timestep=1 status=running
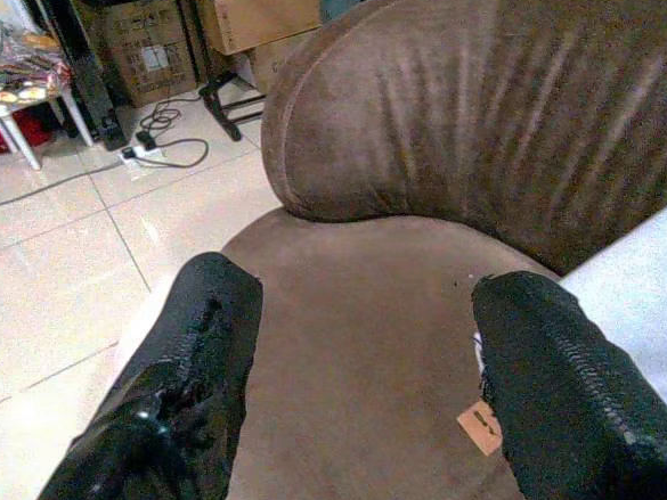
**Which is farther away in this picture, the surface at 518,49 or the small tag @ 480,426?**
the surface at 518,49

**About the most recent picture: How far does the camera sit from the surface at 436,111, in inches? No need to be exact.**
around 26 inches

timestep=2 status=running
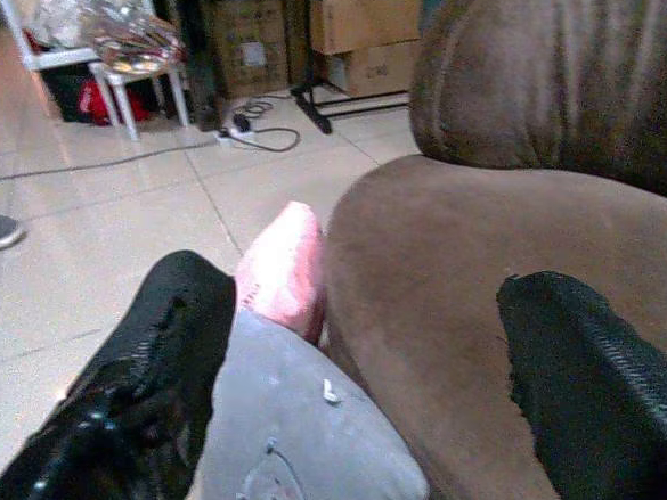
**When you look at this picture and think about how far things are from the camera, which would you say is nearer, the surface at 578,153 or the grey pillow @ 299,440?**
the grey pillow @ 299,440

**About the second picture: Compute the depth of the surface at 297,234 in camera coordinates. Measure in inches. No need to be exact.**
around 27 inches

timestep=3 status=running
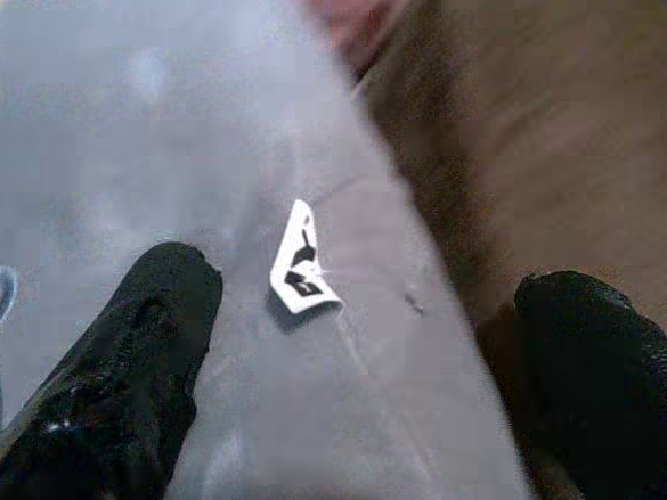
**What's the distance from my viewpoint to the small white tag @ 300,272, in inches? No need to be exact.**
around 4 inches

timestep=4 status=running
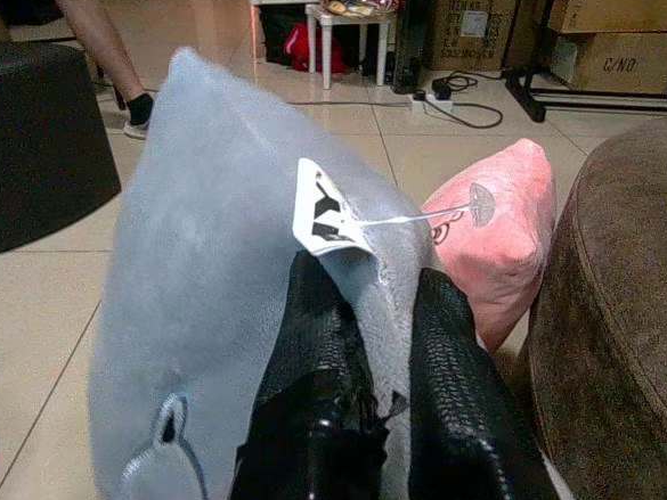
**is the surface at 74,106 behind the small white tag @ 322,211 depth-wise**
yes

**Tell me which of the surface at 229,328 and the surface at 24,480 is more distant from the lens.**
the surface at 24,480

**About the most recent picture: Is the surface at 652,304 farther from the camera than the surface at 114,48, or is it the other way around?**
the surface at 114,48

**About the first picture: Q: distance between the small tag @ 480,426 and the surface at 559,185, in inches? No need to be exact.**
around 13 inches

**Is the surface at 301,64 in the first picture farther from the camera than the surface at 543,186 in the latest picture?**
yes

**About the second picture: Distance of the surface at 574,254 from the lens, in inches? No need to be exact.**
around 20 inches

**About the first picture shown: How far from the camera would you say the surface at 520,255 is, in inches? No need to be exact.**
around 27 inches

